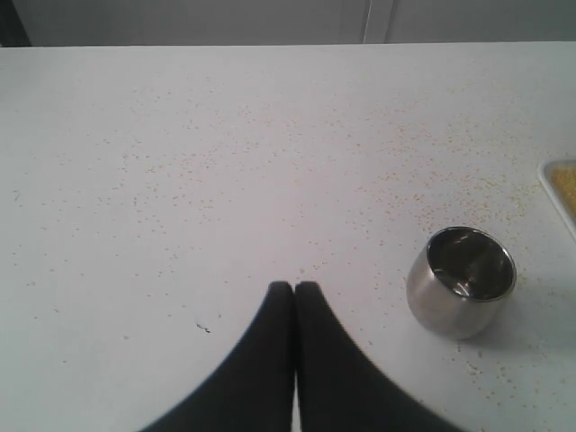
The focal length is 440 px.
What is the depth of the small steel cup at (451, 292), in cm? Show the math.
Real span: about 9.0 cm
Edges: (427, 328), (490, 237)
Span in the image = sqrt((490 - 427)^2 + (328 - 237)^2) = 111 px
Distance from the camera = focal length * real span / span in the image = 440 * 9.0 / 111 = 35.7 cm
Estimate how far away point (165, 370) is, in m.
0.35
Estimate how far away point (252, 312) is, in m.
0.38
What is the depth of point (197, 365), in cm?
35.3
